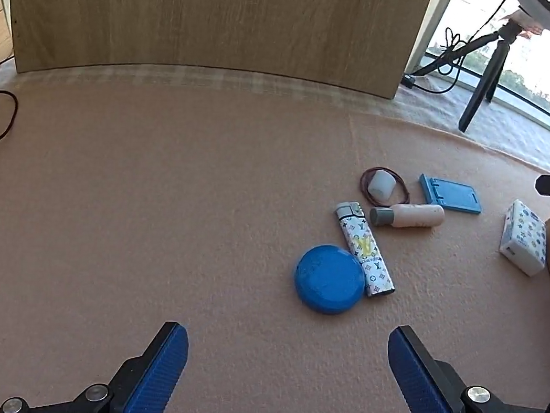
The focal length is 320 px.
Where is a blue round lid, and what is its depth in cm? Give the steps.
Location: (328, 275)
Opposite edges: (300, 260), (359, 300)
Apparent span = sqrt((359 - 300)^2 + (300 - 260)^2) = 71 px
Real span: about 4.9 cm
Distance = focal length * real span / apparent span = 320 * 4.9 / 71 = 22.1 cm
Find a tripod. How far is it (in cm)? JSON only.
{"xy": [509, 31], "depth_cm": 31.3}
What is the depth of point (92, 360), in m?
0.169
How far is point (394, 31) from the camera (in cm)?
31.8
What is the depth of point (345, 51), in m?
0.342
